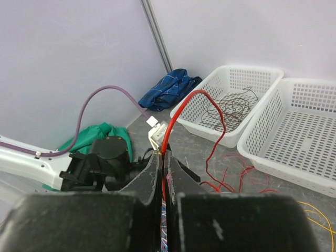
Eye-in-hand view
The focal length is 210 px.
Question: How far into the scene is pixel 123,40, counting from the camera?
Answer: 0.880 m

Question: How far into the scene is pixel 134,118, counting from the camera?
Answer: 0.966 m

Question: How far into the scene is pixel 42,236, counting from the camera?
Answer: 0.030 m

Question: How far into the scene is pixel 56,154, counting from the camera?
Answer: 0.405 m

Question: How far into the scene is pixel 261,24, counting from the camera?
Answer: 0.640 m

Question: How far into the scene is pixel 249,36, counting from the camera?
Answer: 0.693 m

